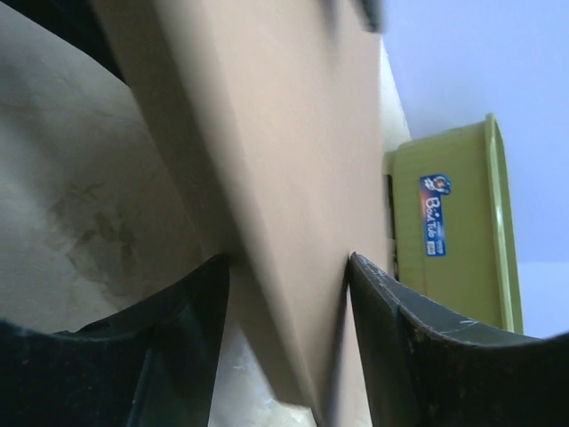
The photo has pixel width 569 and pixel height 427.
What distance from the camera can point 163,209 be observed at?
235 millimetres

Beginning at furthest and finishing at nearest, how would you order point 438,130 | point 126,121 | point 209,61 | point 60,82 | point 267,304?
point 438,130, point 126,121, point 60,82, point 267,304, point 209,61

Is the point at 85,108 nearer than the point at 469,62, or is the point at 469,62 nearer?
the point at 85,108

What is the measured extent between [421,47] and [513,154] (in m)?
0.28

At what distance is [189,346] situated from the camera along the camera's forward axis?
0.296 ft

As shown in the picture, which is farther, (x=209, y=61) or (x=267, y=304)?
(x=267, y=304)

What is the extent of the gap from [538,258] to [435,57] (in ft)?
1.66

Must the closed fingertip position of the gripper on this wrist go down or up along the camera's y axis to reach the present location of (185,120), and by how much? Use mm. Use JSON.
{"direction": "up", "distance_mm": 44}

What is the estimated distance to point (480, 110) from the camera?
662 millimetres

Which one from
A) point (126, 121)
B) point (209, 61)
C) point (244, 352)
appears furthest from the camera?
point (244, 352)

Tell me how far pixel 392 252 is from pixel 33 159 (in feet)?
1.61

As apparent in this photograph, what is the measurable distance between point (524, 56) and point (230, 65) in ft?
2.23

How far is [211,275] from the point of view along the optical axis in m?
0.12

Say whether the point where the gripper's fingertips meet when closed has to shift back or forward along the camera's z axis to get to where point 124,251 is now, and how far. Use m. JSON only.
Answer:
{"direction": "forward", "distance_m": 0.061}

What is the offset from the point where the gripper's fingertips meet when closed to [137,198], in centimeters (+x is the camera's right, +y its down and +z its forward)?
(-9.6, -3.1, 7.1)

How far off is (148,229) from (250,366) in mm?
145

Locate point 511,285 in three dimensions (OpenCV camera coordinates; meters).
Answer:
(0.416, 0.125, 0.654)

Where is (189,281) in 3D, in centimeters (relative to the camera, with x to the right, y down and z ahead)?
(-3.1, 1.9, 10.8)

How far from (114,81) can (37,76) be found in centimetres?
4.2

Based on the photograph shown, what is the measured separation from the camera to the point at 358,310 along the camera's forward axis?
12.8cm

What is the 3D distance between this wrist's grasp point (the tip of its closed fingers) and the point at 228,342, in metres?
0.15

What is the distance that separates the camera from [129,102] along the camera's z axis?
0.22 meters

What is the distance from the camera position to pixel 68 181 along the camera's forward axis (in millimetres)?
188

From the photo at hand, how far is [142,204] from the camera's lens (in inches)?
8.79

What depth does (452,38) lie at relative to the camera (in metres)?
0.61

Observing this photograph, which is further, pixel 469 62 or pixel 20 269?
pixel 469 62

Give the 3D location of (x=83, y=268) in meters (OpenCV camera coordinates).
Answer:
(-0.115, 0.027, 0.191)
